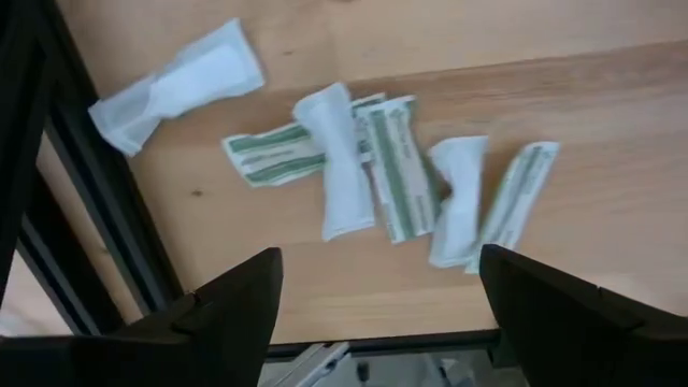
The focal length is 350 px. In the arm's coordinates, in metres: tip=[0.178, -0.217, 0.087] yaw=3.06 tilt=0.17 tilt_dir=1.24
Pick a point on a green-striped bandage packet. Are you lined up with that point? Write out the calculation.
Green-striped bandage packet: at (406, 192)
Spot straight below the gripper: (373, 153)
Offset right in the picture ≈ 0.019 m
Offset up in the picture ≈ -0.023 m
Picture right, in the arm's axes = (cos(yaw), sin(yaw)) = (cos(3.06), sin(3.06)) = (-0.997, 0.082)
Picture up, in the arm's axes = (-sin(yaw), cos(yaw)) = (-0.082, -0.997)
Move = offset right · picture right + offset up · picture up = 0.019 · (-0.997, 0.082) + (-0.023) · (-0.082, -0.997) = (-0.017, 0.024) m
Target = tip + move = (0.178, -0.217) + (-0.017, 0.024) = (0.161, -0.193) m
Distance to move = √((-0.017)² + 0.024²) = 0.029 m
Lined up (within 0.02 m)? 0.029 ≥ 0.02, so no
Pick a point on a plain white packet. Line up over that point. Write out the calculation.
Plain white packet: at (320, 113)
Spot straight below the gripper: (373, 153)
Offset right in the picture ≈ -0.027 m
Offset up in the picture ≈ 0.022 m
Picture right, in the arm's axes = (cos(yaw), sin(yaw)) = (cos(3.06), sin(3.06)) = (-0.997, 0.082)
Picture up, in the arm's axes = (-sin(yaw), cos(yaw)) = (-0.082, -0.997)
Move = offset right · picture right + offset up · picture up = -0.027 · (-0.997, 0.082) + 0.022 · (-0.082, -0.997) = (0.025, -0.024) m
Target = tip + move = (0.178, -0.217) + (0.025, -0.024) = (0.203, -0.241) m
Distance to move = √(0.025² + (-0.024)²) = 0.035 m
Lined up before moving (within 0.02 m)? 0.035 ≥ 0.02, so no
